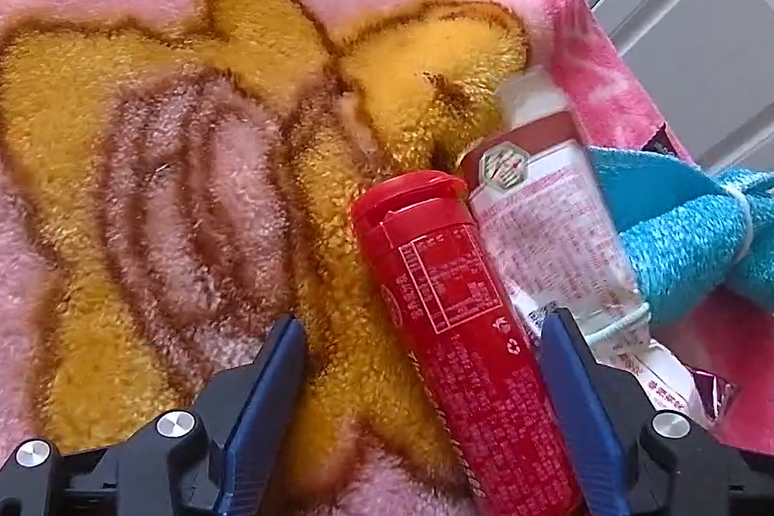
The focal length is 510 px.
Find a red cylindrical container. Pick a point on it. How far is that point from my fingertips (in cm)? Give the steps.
Where the fingertips would meet: pixel (416, 338), depth ≈ 13.1 cm
Red cylindrical container: pixel (451, 312), depth ≈ 10.9 cm
Forward = object depth - fingertip depth = 10.9 - 13.1 = -2.2 cm
Right of the fingertips ≈ 0.8 cm
Down from the fingertips ≈ -1.2 cm
Total distance = √(forward² + right² + down²) = √((-2.2)² + 0.8² + (-1.2)²) = 2.6 cm
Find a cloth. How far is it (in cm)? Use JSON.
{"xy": [88, 69], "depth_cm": 12.1}
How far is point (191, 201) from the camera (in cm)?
12.0
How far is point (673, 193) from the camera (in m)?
0.164
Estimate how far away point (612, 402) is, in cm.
8.1
